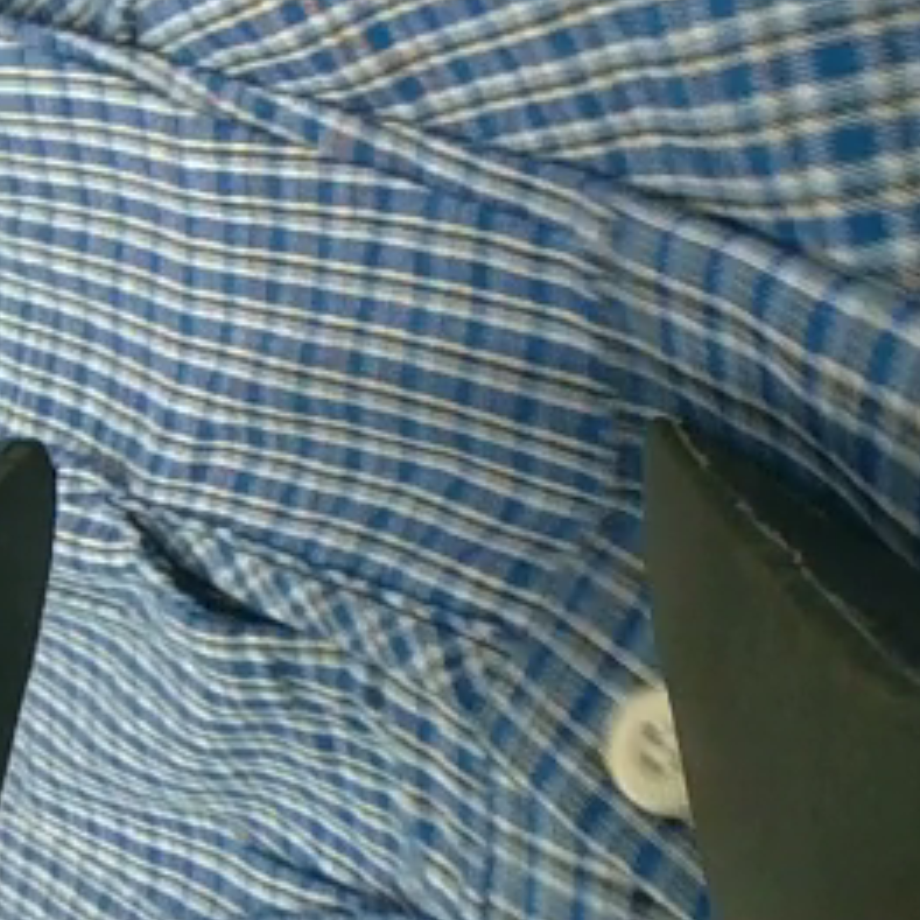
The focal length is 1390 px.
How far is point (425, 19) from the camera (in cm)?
16.4
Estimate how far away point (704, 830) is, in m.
0.124
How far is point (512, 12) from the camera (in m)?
0.156
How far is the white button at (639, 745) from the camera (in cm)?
14.7
